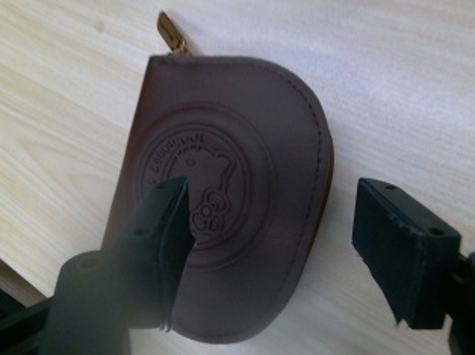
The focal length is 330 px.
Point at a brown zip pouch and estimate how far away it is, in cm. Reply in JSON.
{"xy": [229, 132], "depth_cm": 12.1}
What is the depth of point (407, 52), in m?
0.12
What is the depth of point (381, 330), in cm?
12.8
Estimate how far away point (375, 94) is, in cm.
12.8
